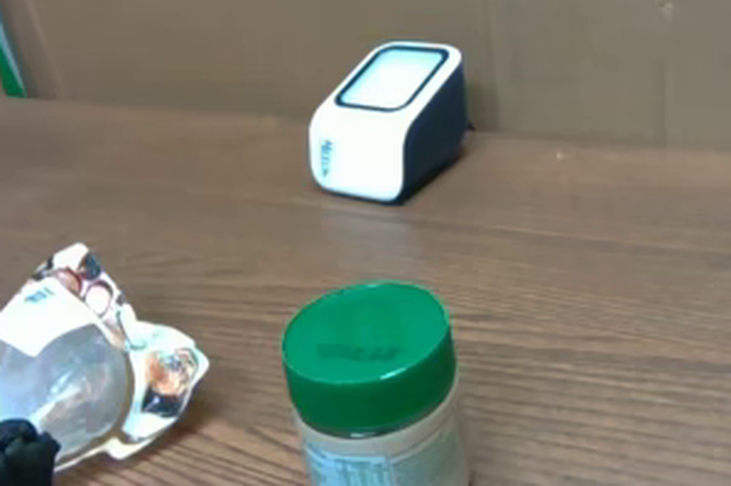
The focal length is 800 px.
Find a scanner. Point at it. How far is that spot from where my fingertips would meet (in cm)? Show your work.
Where the fingertips would meet: at (469, 466), depth ~ 9.5 cm
Scanner: at (388, 123), depth ~ 58.5 cm
Ahead = object depth - fingertip depth = 58.5 - 9.5 = 49.0 cm
Right of the fingertips ~ -6.0 cm
Down from the fingertips ~ -7.1 cm
Straight-line distance = sqrt(ahead**2 + right**2 + down**2) = sqrt(49.0**2 + (-6.0)**2 + (-7.1)**2) = 49.9 cm
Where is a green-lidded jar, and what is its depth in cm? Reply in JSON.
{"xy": [374, 411], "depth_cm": 28.7}
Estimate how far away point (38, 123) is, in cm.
88.4
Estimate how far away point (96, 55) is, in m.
0.930
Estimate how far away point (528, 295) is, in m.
0.471
